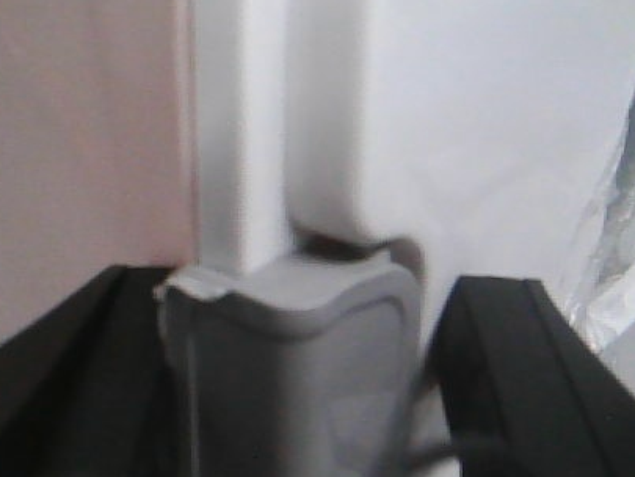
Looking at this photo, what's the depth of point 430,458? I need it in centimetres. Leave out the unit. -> 13.2
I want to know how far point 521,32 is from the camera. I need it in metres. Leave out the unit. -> 0.118
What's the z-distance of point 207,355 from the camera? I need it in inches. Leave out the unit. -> 3.8
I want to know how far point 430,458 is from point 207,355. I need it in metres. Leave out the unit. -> 0.052
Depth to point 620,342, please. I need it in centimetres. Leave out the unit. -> 26.8
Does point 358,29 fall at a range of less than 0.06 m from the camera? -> No.
